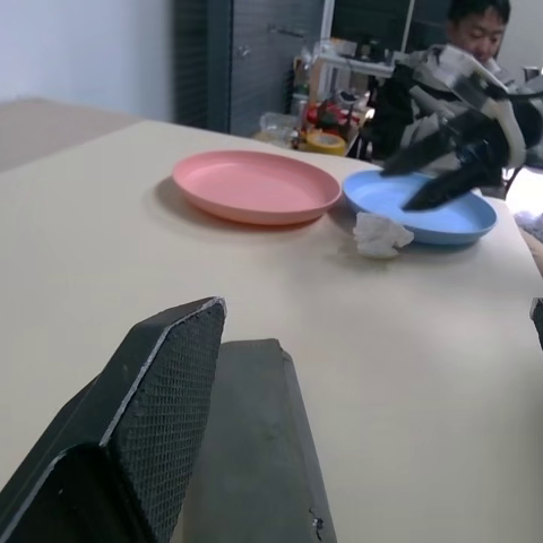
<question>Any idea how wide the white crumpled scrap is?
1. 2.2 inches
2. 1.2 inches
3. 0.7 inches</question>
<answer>1.</answer>
